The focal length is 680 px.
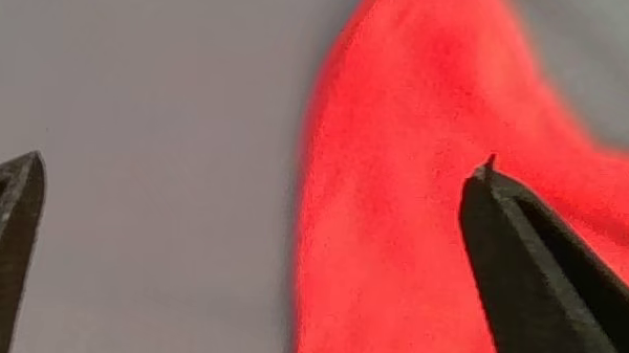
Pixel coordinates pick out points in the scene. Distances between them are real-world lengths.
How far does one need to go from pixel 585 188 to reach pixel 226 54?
16.6cm

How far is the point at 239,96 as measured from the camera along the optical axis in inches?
11.07

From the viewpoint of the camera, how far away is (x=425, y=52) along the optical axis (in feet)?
0.987

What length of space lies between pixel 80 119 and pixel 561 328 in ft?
0.692

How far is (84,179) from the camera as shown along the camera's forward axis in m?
0.258

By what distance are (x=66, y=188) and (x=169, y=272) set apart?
0.053 meters

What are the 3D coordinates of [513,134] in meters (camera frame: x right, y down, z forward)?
(0.082, -0.018, 0.313)

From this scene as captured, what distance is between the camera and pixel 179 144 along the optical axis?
0.272 m

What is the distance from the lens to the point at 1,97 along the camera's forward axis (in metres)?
0.250

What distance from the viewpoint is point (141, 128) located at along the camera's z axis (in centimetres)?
26.7

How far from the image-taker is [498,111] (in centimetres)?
31.1

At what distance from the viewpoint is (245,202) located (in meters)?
0.279

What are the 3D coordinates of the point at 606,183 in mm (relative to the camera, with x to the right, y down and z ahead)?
(124, 4, 325)

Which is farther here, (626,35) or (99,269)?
(626,35)

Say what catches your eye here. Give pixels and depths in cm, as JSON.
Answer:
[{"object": "shirt", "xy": [417, 259], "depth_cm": 29.4}]
